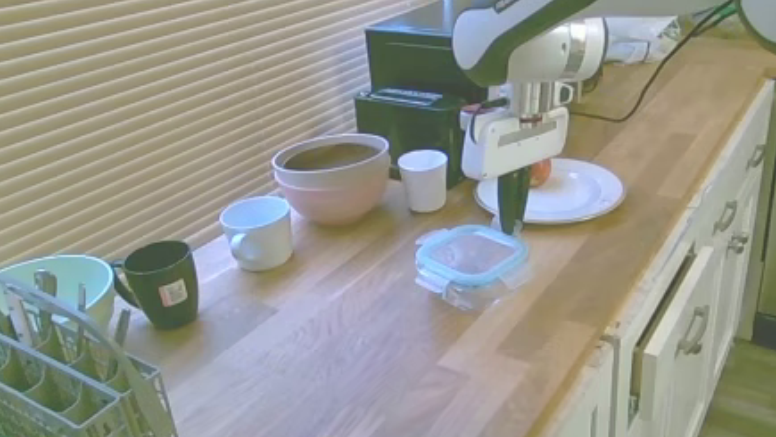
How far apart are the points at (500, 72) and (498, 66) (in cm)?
1.0
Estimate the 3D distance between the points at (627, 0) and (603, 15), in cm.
3.1
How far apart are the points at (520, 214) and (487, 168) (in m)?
0.124
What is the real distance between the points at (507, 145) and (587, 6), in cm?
29.3
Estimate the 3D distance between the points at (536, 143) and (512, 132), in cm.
5.6
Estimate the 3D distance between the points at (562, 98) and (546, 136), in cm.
5.6
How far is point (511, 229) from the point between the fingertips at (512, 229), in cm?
1.0
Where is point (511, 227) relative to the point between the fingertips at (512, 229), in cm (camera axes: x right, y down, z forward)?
-0.3, -0.3, -1.1
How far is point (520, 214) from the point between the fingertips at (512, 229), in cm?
2.7
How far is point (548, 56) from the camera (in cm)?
76.9
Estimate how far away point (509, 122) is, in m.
0.889
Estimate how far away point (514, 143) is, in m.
0.911
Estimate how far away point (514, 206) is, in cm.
96.1
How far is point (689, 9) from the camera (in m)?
0.612
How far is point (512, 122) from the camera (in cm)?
89.5
